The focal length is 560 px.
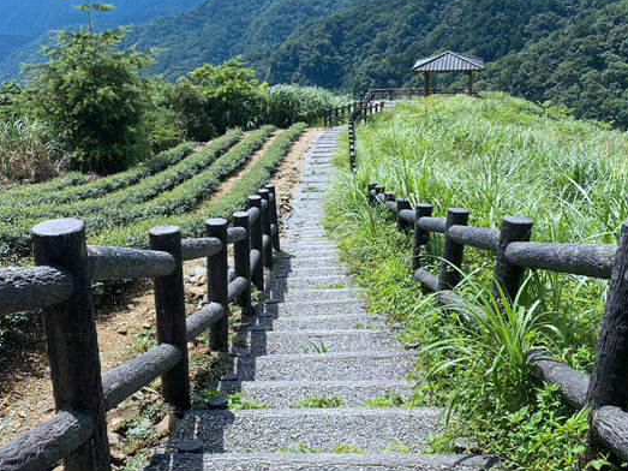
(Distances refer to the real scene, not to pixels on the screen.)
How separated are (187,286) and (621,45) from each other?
4882cm

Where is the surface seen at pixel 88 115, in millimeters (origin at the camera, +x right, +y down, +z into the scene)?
(-5888, -3123, 14941)

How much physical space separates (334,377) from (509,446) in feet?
5.07

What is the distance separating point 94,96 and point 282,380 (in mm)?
13117

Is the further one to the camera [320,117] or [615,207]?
[320,117]

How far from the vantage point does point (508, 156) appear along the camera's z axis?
802 cm

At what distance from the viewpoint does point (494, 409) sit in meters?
2.59

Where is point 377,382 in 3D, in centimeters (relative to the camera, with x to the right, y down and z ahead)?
(39, 90, 341)

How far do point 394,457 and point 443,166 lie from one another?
5572 millimetres

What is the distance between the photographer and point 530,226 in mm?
2840

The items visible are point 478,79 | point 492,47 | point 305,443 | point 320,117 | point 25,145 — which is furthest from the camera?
point 492,47

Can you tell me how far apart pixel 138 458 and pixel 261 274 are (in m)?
3.34

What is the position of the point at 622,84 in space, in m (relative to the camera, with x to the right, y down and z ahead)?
(22.92, -11.19, 40.74)

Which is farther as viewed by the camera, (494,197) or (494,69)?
(494,69)

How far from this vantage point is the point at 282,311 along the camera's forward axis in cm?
531

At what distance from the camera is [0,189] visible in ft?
43.4

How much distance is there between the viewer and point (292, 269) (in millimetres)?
6742

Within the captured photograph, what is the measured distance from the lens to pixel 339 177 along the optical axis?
10.2m

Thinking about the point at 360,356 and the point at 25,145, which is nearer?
the point at 360,356

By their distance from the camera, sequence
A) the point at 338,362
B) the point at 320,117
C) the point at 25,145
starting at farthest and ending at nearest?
the point at 320,117
the point at 25,145
the point at 338,362

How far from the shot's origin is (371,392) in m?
3.31

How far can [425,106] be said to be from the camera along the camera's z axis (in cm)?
2055

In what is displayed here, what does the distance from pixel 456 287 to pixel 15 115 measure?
60.7 feet
